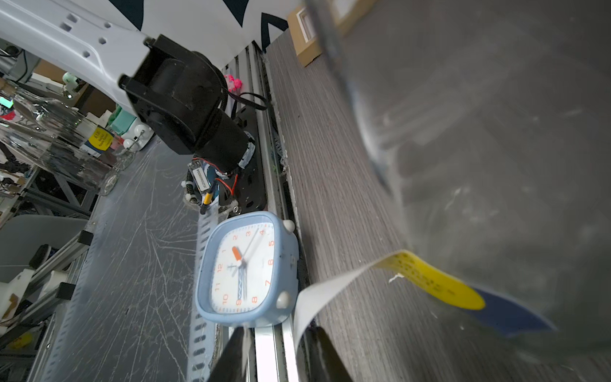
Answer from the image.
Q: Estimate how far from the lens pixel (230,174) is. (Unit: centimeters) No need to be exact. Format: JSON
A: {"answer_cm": 31}
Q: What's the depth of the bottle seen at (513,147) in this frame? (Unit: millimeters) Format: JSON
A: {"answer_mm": 178}
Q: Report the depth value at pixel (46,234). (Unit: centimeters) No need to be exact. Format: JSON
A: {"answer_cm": 90}
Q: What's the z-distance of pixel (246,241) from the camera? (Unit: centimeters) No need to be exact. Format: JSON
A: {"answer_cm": 22}
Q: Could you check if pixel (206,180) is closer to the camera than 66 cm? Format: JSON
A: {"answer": true}
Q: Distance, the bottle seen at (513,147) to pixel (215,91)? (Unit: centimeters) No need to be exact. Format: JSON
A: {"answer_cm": 26}
